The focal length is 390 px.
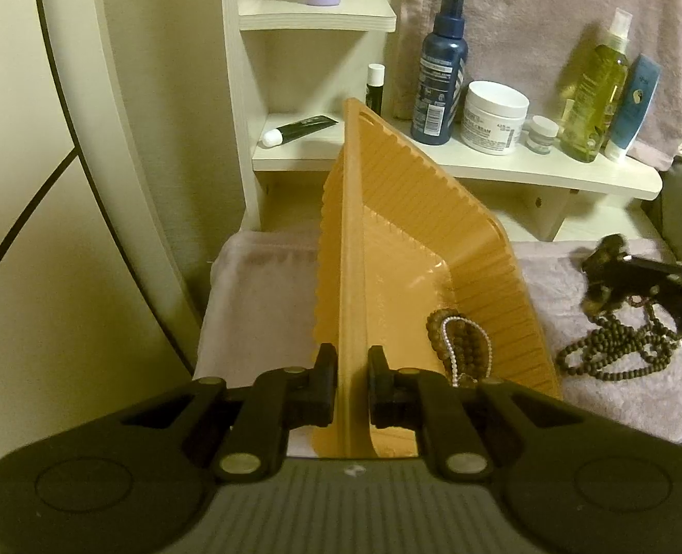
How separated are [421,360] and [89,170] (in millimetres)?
414

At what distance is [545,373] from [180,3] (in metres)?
0.47

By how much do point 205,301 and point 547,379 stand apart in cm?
55.3

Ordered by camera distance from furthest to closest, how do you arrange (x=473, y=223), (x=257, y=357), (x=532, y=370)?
(x=473, y=223), (x=257, y=357), (x=532, y=370)

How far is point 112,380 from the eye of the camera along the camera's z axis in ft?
1.47

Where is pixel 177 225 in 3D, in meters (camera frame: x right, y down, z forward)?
(-0.235, -0.072, 0.518)

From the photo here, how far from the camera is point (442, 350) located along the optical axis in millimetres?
283

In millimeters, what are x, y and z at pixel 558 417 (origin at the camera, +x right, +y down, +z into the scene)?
(47, 31, 70)

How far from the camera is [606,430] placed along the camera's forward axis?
0.200ft

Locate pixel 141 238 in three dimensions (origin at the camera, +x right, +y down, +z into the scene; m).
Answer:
(-0.268, -0.049, 0.467)

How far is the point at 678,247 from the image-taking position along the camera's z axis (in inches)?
15.60

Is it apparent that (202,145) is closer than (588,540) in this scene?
No

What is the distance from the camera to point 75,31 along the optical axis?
0.822ft

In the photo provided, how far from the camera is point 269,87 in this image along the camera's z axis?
0.37m

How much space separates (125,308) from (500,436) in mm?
533

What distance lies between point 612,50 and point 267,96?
14.57 inches

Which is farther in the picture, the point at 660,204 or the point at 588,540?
the point at 660,204

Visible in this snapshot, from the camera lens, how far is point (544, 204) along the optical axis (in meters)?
0.41

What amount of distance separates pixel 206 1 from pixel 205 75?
85 mm

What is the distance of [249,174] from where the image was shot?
34.0 cm

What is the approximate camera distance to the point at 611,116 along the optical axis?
1.043ft

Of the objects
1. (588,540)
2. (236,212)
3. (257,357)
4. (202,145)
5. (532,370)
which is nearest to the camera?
(588,540)
